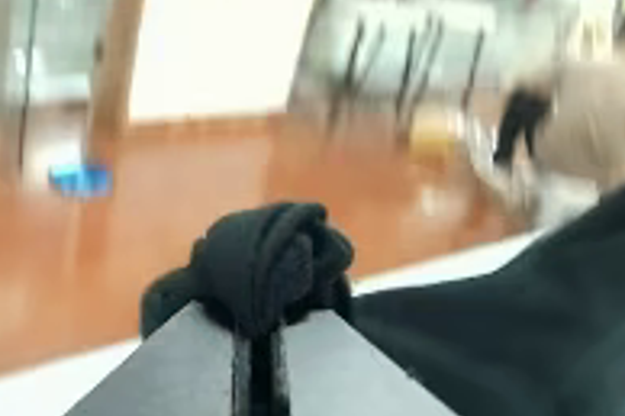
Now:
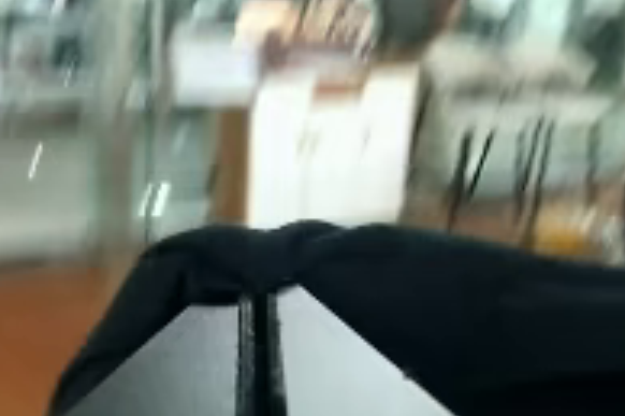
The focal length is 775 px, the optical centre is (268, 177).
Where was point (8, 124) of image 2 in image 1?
out of view
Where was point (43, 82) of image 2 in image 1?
out of view
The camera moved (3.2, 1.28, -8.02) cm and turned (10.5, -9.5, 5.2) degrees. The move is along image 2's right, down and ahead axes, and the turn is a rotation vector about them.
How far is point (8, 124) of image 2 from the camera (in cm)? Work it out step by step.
Match in image 1: out of view, so can't triangulate
Depth by eye: about 209.9 cm
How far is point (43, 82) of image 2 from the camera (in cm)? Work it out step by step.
Match in image 1: out of view, so can't triangulate
Depth by eye: about 209.5 cm
